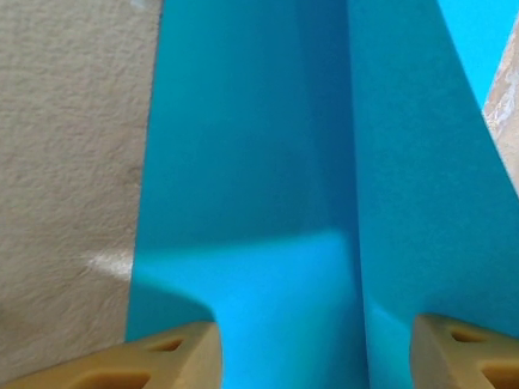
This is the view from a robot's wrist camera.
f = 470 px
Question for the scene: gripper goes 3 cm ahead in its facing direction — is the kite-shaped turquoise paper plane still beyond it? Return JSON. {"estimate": false}
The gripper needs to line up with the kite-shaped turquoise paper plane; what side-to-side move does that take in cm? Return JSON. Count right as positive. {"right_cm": 0.4}
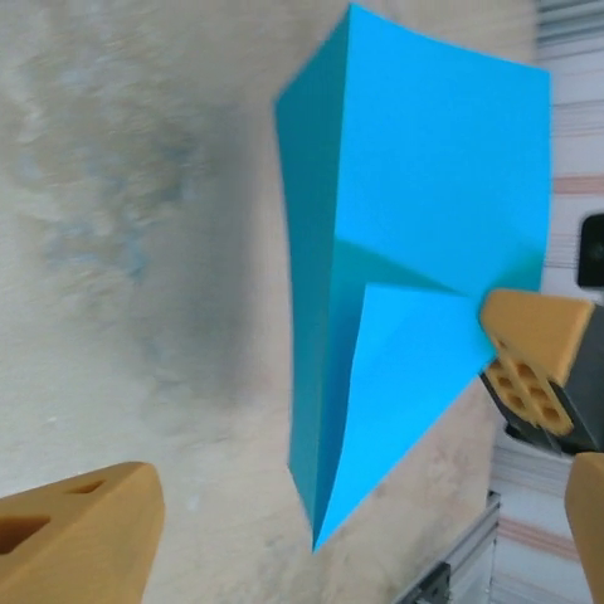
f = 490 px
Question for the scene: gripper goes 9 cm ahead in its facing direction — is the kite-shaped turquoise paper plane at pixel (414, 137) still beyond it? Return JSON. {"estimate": true}
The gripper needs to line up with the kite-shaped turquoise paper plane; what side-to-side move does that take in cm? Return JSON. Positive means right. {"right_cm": 2.0}
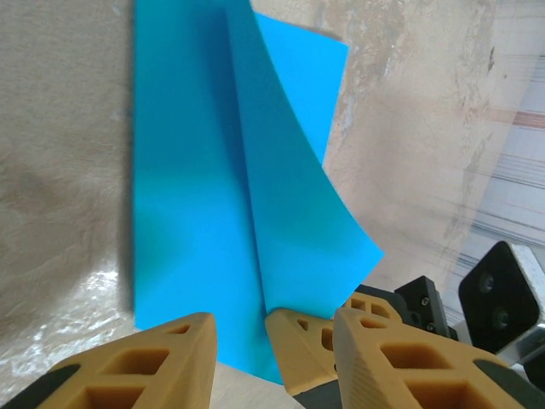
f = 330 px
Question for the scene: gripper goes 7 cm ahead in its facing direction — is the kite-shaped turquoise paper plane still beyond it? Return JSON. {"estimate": false}
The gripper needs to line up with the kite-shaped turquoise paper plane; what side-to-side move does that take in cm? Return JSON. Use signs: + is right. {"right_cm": -1.0}
